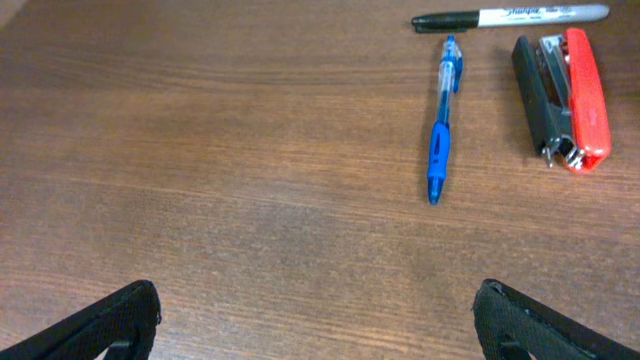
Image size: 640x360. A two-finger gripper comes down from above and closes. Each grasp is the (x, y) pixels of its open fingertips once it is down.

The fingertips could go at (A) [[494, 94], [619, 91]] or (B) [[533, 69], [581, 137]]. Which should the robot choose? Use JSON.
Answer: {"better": "A", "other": "too_narrow"}

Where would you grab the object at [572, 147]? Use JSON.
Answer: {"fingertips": [[505, 101], [610, 99]]}

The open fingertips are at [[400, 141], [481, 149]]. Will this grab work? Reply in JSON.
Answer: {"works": true}

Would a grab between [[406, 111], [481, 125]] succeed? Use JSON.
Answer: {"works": true}

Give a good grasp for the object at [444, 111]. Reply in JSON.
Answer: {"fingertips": [[420, 110], [466, 115]]}

